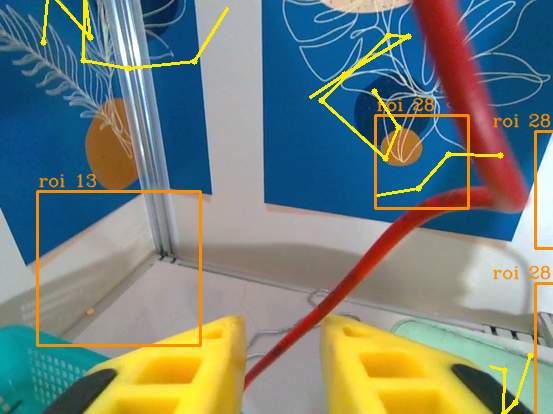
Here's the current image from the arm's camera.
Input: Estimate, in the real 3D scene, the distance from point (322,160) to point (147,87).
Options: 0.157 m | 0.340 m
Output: 0.340 m
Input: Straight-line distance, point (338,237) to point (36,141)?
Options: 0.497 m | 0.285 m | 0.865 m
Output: 0.497 m
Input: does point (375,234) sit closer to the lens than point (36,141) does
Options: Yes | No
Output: No
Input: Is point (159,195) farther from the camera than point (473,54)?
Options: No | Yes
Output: Yes
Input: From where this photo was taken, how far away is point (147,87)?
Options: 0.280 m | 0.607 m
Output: 0.607 m
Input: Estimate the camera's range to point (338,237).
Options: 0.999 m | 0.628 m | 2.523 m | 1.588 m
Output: 0.628 m
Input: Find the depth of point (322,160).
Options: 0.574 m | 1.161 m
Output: 0.574 m
